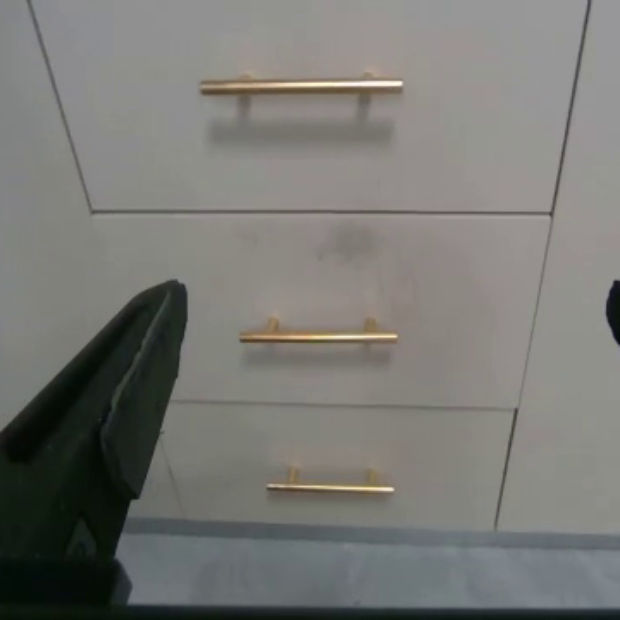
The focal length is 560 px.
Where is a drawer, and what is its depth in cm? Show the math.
Location: (443, 147)
Opposite edges: (64, 105), (567, 105)
Span in the image = 567 - 64 = 503 px
Physical span ~ 41.5 cm
Distance from the camera = focal length * physical span / span in the image = 560 * 41.5 / 503 = 46.2 cm
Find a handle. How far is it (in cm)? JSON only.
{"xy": [371, 336], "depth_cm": 57.5}
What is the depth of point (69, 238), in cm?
53.9
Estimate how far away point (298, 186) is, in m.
0.502
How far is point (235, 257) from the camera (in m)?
0.546
